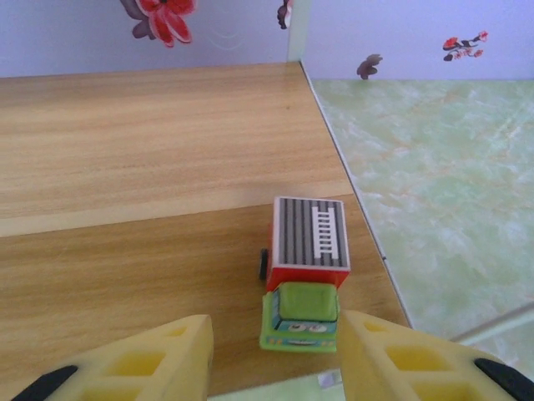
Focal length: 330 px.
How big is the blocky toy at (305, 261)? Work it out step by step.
True size: about 5.7 cm
Edge pixels: (300, 351), (309, 199)
Size in the image = sqrt((309 - 300)^2 + (351 - 199)^2) = 152 px
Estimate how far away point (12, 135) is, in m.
0.178
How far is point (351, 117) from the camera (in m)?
0.448
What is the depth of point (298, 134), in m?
0.194
